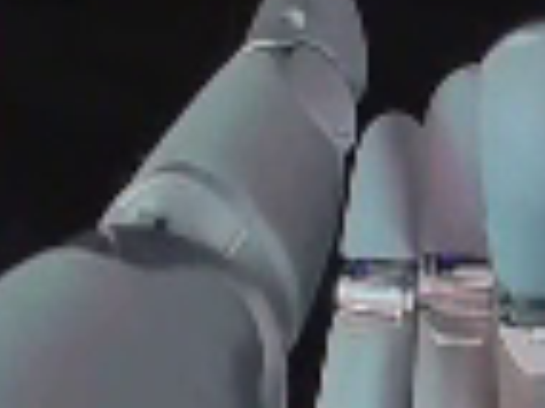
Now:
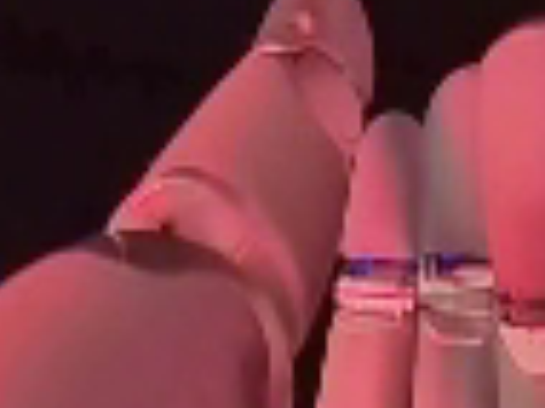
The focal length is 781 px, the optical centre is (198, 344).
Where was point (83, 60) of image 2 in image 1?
out of view
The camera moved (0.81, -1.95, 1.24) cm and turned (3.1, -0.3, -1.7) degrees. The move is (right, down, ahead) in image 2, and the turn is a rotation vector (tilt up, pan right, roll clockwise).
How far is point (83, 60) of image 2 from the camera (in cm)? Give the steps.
Match in image 1: out of view, so can't triangulate
Depth ≈ 83.7 cm
